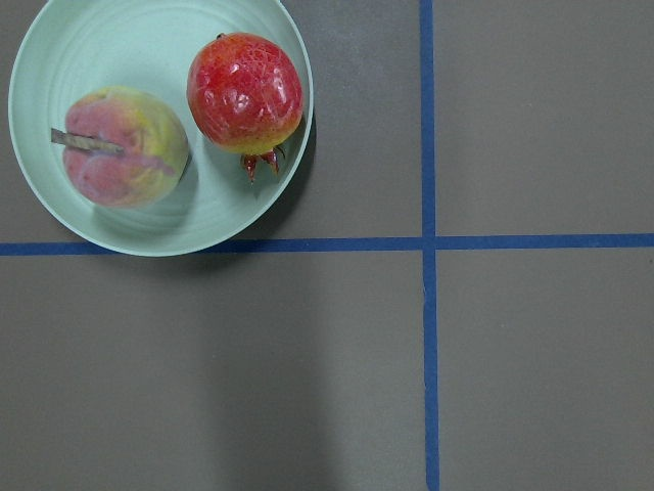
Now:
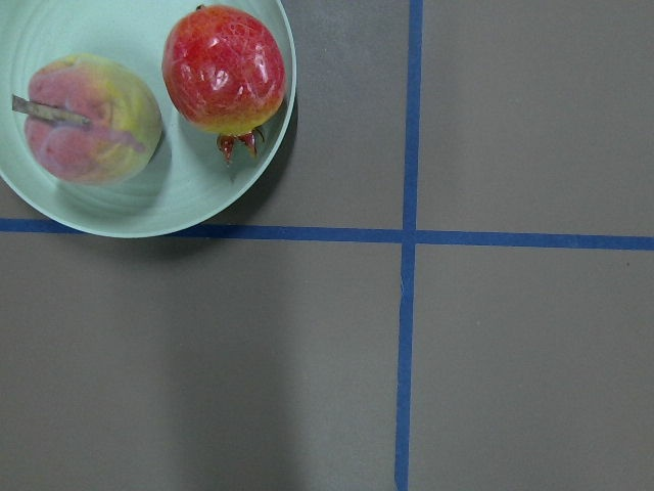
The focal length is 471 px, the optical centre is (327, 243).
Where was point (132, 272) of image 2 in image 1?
[165, 288]
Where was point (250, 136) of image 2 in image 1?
[272, 154]
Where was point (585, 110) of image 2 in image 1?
[598, 111]
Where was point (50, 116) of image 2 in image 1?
[86, 146]
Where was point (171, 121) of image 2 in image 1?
[196, 143]
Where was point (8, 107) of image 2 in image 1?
[47, 140]
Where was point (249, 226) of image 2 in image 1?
[274, 240]
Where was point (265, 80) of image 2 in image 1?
[283, 101]
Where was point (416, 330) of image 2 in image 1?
[440, 335]
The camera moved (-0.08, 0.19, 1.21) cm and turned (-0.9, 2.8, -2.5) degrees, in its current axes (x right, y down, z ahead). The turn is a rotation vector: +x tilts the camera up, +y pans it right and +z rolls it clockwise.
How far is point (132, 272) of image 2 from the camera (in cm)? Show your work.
Match in image 1: (165, 288)
Lens distortion: small
Without the rotation = (165, 288) rotated by (0.9, -2.8, 2.5) degrees = (137, 274)
Shift in x = 137 − 132 = 5 px, too small to triangulate
Depth ≈ 35.1 cm
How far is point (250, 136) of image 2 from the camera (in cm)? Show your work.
Match in image 1: (272, 154)
Lens distortion: small
Without the rotation = (272, 154) rotated by (0.9, -2.8, 2.5) degrees = (252, 143)
Shift in y = 143 − 136 = 7 px, too small to triangulate
Depth ≈ 31.6 cm
